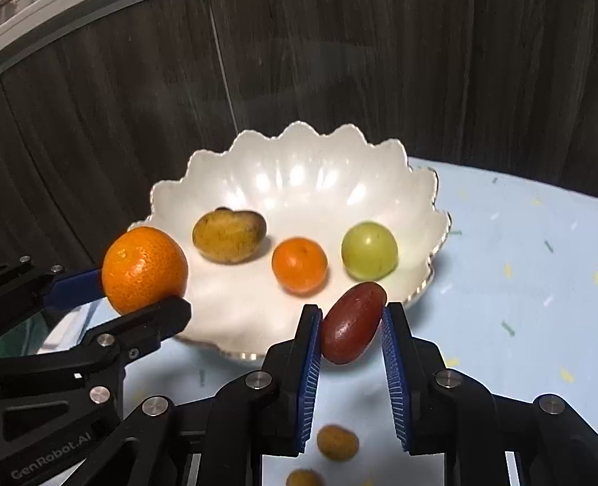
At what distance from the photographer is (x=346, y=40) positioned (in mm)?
476

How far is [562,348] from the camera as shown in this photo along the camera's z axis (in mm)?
208

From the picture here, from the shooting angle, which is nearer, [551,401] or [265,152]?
[551,401]

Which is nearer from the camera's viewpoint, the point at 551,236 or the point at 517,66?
the point at 551,236

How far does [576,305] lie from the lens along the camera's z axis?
0.751 feet

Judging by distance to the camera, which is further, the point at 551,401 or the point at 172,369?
the point at 172,369

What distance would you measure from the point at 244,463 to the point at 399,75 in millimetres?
607

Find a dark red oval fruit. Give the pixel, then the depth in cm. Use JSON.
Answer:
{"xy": [353, 322], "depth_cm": 10.9}

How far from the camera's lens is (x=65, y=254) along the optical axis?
2.093 ft

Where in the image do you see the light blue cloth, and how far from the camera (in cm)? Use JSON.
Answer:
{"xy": [525, 286], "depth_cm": 26.0}

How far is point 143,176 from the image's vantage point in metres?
0.57

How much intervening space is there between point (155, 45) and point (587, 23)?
0.59 m

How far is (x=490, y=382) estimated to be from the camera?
212 mm

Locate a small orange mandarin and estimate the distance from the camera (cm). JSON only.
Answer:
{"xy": [300, 264], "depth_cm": 27.8}

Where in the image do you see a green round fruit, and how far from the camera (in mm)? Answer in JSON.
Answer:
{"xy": [370, 249], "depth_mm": 271}

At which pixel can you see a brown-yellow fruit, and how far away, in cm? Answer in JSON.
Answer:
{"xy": [230, 235], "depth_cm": 30.9}

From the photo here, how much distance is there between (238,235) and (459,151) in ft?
1.85

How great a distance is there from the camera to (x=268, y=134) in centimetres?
56.7

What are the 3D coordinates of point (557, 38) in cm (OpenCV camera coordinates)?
(33.4, -27.3, 30.0)

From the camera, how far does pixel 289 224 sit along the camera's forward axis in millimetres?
364

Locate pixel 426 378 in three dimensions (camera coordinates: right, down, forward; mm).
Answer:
(30, 33, 75)

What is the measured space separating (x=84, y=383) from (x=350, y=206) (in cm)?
31.0
